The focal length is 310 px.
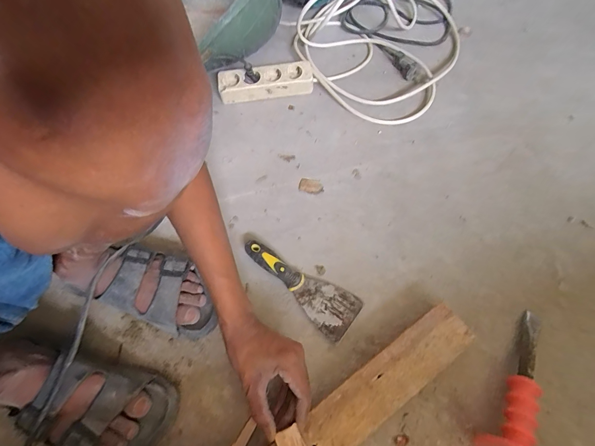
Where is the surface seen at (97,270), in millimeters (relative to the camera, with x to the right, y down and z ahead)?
(-262, 63, 406)

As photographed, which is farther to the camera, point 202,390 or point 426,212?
point 426,212

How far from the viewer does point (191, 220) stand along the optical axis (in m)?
0.381

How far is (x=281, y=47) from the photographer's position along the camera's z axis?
2.527ft

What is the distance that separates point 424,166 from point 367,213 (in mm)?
154

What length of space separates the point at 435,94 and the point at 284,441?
2.130 ft

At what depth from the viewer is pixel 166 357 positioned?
0.435 meters

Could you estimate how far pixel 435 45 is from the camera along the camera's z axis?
2.494 ft

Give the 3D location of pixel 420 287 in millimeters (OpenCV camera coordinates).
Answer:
(186, 98, 466)

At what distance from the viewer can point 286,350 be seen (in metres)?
0.350

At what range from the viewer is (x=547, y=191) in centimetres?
53.5

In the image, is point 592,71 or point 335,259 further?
point 592,71

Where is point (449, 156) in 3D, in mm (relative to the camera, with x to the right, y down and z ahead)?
(286, -125, 583)

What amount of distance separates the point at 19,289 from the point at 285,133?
493 millimetres

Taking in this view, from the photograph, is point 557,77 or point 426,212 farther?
point 557,77

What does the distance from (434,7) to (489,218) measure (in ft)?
2.021

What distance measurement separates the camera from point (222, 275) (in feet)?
1.243

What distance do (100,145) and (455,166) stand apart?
1.937 feet

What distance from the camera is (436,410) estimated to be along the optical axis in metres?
0.391

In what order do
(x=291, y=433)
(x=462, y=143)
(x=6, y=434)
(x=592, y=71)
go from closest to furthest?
1. (x=291, y=433)
2. (x=6, y=434)
3. (x=462, y=143)
4. (x=592, y=71)

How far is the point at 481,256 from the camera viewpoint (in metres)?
0.482

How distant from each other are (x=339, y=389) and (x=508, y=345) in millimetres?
243

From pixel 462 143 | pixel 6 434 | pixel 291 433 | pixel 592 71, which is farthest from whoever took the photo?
pixel 592 71
